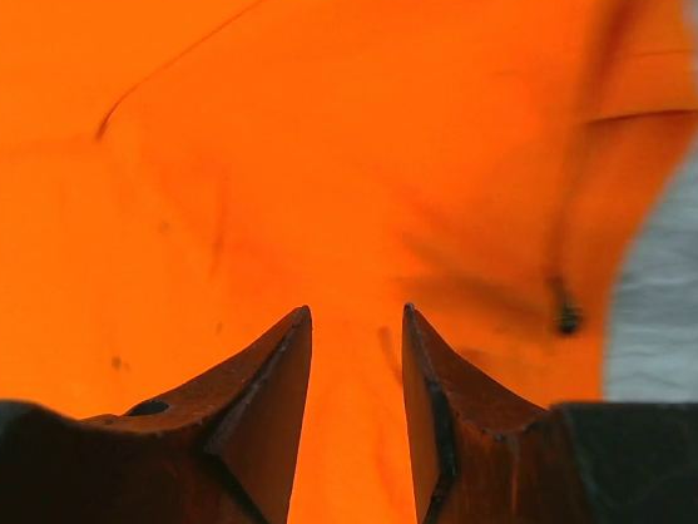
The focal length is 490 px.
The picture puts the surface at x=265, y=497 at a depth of ninety-four millimetres.
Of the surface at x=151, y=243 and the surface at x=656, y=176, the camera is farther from the surface at x=151, y=243.
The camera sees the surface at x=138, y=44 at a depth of one hundred ninety-one millimetres.
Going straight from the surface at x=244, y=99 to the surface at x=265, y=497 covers one hundred forty-two millimetres.
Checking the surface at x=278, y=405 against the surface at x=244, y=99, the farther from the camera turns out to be the surface at x=244, y=99.
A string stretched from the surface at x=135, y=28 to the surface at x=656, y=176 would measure one hundred ninety-six millimetres.
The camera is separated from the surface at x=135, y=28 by one hundred eighty-nine millimetres.
